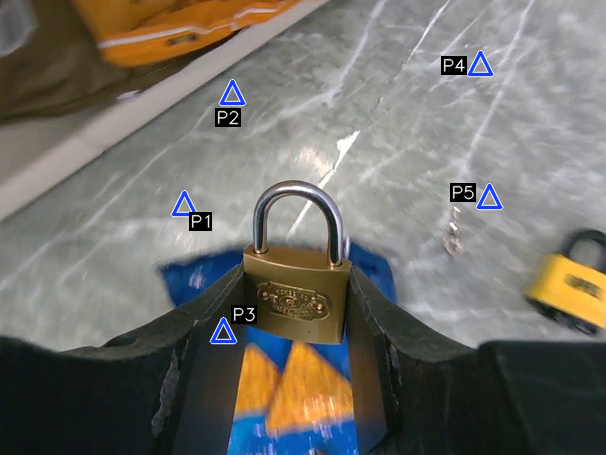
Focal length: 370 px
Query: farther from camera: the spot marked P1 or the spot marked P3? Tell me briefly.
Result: The spot marked P1 is the farther one.
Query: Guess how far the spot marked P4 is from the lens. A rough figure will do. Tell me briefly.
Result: About 0.27 meters from the camera.
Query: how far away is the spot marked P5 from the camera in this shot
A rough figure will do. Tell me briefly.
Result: It's roughly 0.27 meters from the lens.
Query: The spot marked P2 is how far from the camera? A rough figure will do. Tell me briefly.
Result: The camera is 0.29 meters from the spot marked P2.
